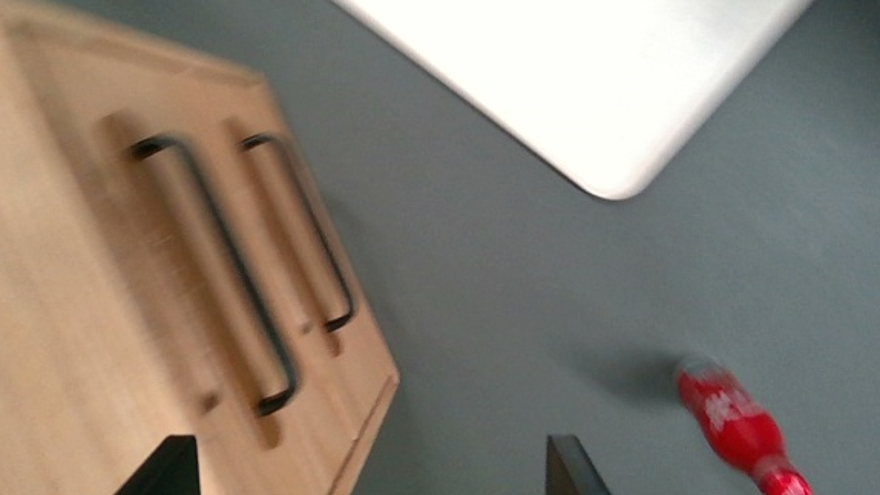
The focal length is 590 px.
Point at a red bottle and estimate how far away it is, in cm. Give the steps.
Position in the image: (741, 431)
Endpoints: (721, 456), (767, 413)
Size in the image = sqrt((767 - 721)^2 + (456 - 413)^2) = 63 px
Physical size ≈ 5.0 cm
Depth = focal length * physical size / size in the image = 590 * 5.0 / 63 = 46.8 cm
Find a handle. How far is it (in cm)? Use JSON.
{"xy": [158, 143], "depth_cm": 33.6}
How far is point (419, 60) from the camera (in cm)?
56.1
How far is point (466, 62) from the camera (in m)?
0.554
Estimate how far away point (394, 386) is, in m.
0.605
